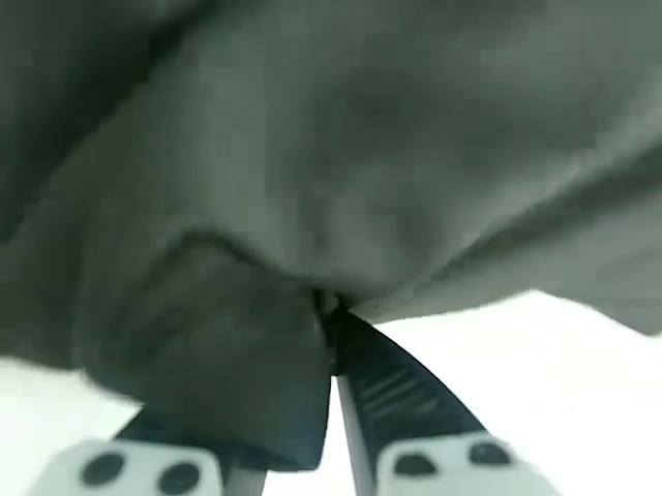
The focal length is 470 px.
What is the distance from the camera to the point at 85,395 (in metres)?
0.156

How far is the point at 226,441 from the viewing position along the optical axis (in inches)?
3.35

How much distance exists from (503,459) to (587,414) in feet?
0.364

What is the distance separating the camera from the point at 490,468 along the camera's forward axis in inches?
2.93

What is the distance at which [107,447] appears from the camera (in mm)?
76

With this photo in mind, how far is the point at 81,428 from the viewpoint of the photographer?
0.521ft

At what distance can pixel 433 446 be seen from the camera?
0.258ft

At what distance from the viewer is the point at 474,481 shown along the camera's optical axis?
2.84 inches

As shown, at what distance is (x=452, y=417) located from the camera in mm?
88

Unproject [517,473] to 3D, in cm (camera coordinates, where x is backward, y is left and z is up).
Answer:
(-7.3, -2.8, -3.5)

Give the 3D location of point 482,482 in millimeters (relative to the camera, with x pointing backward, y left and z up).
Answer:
(-72, -22, -36)

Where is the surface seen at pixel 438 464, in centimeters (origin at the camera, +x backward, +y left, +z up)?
(-7.5, -1.6, -3.5)

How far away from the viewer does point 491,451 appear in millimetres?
78
